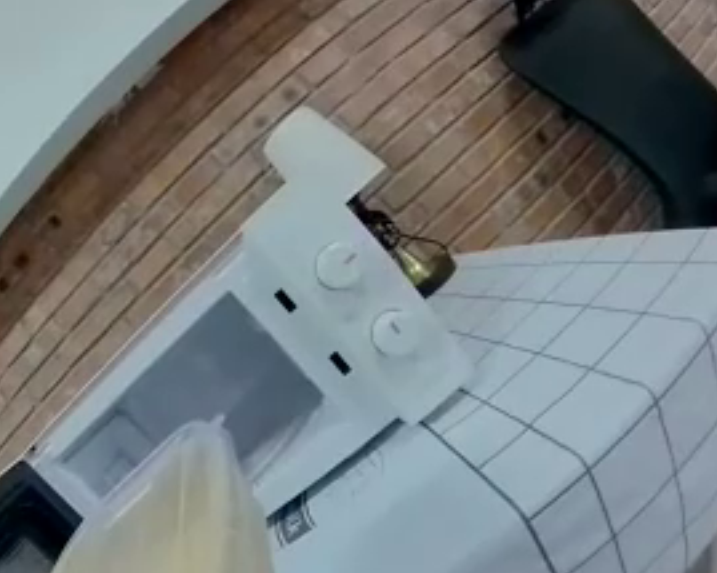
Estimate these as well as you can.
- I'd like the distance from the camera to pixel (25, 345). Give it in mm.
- Around 687 millimeters.
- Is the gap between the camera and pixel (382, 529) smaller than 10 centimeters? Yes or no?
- No
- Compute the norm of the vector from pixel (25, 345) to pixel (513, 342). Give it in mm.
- Roughly 915 millimeters.
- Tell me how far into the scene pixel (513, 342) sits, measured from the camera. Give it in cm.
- Close to 43.5 centimeters.
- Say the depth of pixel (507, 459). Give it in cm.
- Roughly 29.5 centimeters.
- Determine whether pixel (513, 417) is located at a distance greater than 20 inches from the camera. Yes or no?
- No
